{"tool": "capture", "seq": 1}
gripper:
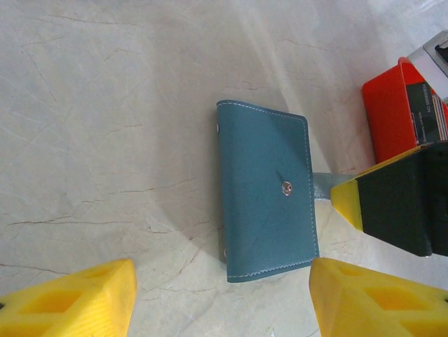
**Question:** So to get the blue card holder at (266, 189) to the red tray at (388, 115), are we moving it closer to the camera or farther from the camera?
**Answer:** farther

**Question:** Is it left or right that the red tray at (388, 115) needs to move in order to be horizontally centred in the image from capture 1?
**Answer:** left

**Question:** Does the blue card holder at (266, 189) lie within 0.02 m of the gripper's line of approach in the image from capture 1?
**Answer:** nope

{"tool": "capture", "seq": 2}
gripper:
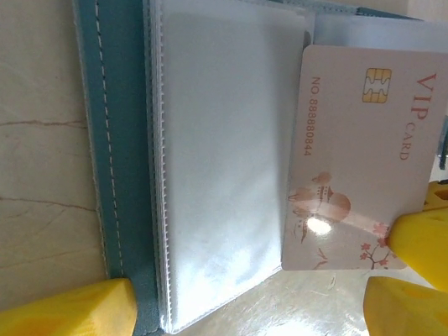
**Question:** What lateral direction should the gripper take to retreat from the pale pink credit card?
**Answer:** left

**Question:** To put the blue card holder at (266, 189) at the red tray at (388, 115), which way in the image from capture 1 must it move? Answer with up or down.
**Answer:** up

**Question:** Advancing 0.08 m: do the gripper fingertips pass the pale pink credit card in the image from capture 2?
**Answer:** yep

